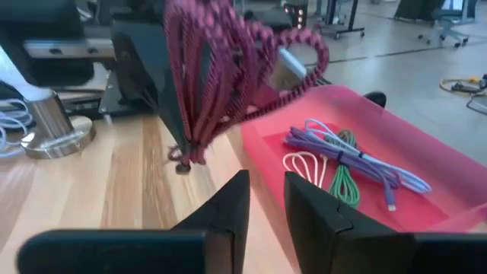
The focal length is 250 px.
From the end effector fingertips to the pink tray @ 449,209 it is 27 cm.
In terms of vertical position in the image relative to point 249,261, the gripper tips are further up.
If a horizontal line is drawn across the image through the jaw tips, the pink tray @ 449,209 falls below it.
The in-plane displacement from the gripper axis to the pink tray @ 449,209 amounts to 21 cm to the right and 11 cm down.
